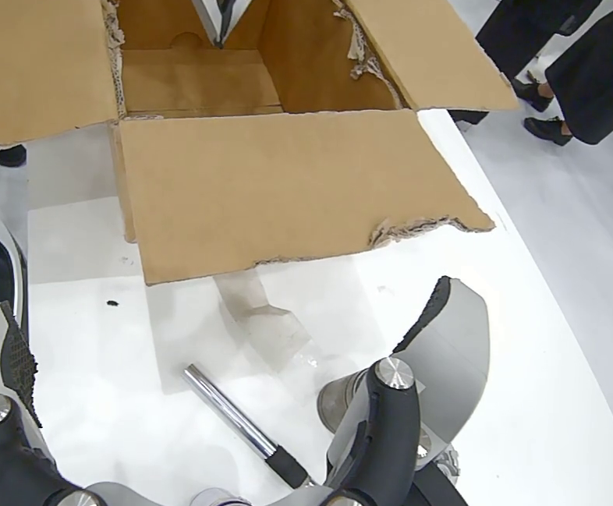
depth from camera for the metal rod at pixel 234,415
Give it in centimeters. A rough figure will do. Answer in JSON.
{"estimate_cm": 31}
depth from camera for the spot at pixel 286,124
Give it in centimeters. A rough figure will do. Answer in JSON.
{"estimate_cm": 27}
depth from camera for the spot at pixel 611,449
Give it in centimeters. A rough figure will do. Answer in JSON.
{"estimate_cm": 43}
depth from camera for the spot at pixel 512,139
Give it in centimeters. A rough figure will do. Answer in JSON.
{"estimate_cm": 190}
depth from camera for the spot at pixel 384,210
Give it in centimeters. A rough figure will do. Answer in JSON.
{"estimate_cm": 25}
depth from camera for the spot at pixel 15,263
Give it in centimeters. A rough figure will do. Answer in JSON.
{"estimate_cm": 67}
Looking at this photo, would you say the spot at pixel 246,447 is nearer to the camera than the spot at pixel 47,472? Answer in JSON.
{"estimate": false}
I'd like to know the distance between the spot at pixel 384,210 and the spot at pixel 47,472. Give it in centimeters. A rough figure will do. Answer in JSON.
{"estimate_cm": 23}
